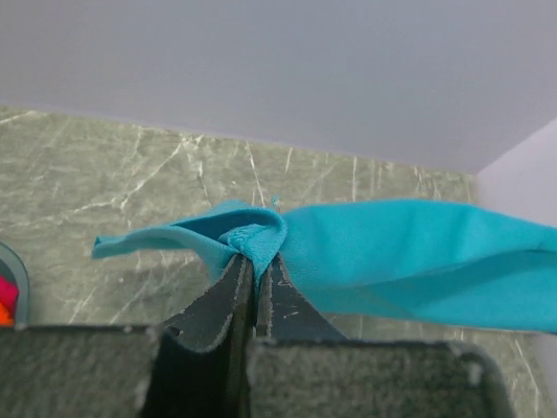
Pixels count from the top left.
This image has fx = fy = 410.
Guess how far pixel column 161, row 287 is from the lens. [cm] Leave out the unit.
58.3
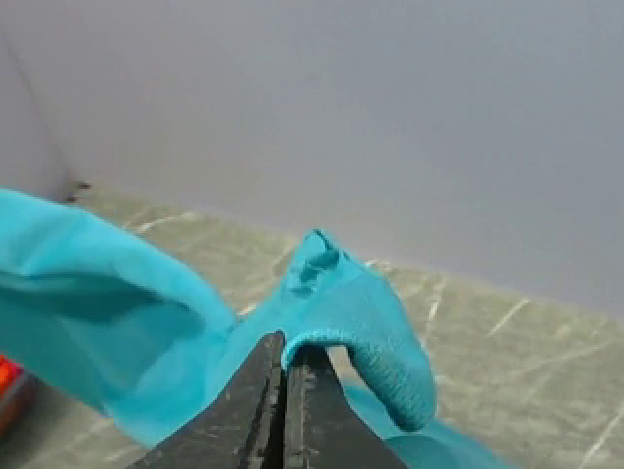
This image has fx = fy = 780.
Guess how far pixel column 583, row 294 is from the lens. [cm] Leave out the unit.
77.6
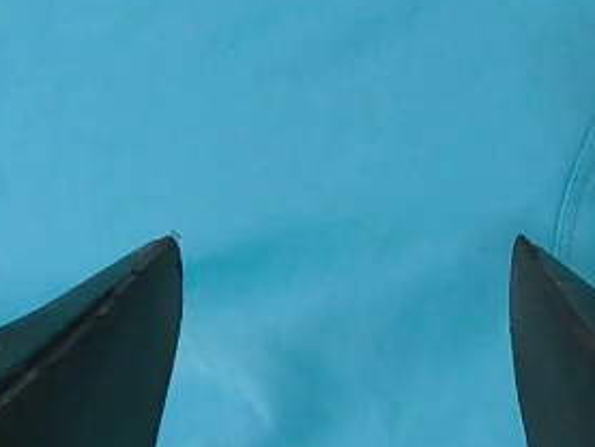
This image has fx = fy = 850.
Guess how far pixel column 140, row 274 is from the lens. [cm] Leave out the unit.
12.8
